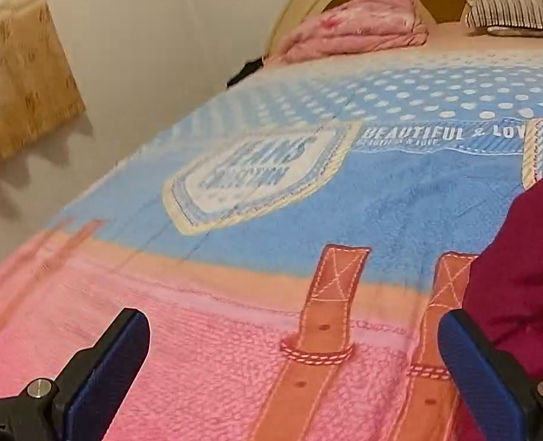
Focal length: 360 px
Distance from the spot at (449, 160) to the spot at (386, 244), in centimetres?
Approximately 18.1 centimeters

depth from camera for the spot at (374, 406)
(in centimetres)
Approximately 22.1 centimeters

What depth would a depth sensor at the camera report for the spot at (449, 160), in centimetres?
Approximately 43.7 centimeters

What is the depth value of the spot at (415, 279), in centimetres?
Approximately 30.4 centimeters

Guess how far the spot at (49, 46) is from the lens. (in centimetres)
Approximately 121.4 centimeters

What's the camera's distance to the spot at (361, 34), in centimetres?
Approximately 116.3 centimeters

Report the depth difference of the spot at (110, 131) with respect to the spot at (386, 244). (in centimetres)
Approximately 127.9 centimeters

